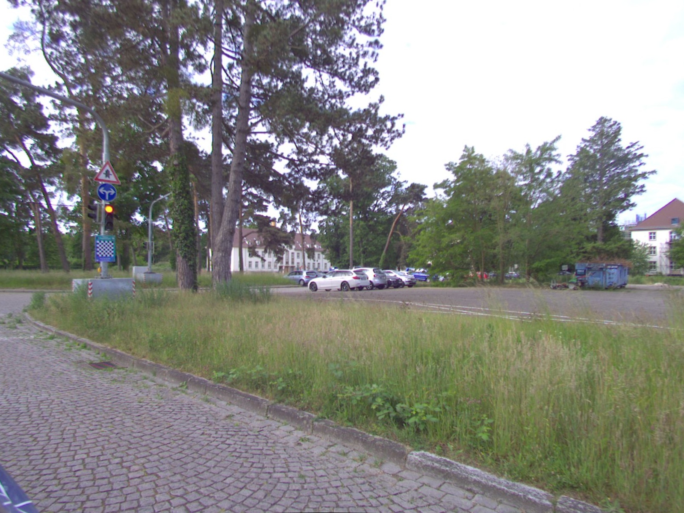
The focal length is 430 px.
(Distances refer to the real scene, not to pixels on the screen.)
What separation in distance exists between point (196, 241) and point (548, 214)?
21792 mm

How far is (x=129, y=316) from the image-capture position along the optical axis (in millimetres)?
9765

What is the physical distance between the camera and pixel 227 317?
32.8 feet

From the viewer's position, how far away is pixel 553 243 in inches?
1174

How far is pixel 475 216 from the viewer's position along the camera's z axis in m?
32.4

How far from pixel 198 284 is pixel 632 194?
89.1 m

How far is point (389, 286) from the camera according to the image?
32014mm

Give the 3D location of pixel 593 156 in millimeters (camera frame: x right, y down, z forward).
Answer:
(45510, -17706, 79153)

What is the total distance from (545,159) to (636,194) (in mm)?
67554

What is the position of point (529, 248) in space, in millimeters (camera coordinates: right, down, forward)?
(12833, -558, 29718)

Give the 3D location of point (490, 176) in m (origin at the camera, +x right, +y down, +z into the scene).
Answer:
(11.66, -6.13, 33.90)

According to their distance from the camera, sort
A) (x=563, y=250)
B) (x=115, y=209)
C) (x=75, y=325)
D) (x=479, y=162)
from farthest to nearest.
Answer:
(x=115, y=209) > (x=479, y=162) > (x=563, y=250) > (x=75, y=325)

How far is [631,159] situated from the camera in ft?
258

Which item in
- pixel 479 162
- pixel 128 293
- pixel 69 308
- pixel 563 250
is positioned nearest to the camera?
pixel 69 308

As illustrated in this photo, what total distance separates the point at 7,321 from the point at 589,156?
89.2 m

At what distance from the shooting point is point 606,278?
28.8 metres

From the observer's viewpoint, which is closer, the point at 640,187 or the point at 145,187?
the point at 145,187

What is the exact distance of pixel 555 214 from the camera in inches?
1096

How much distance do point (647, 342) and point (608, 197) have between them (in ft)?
279

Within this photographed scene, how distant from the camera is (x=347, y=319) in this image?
29.9 feet

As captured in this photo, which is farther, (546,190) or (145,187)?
(145,187)

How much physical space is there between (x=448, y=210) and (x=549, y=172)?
267 inches

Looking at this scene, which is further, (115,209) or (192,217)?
(115,209)
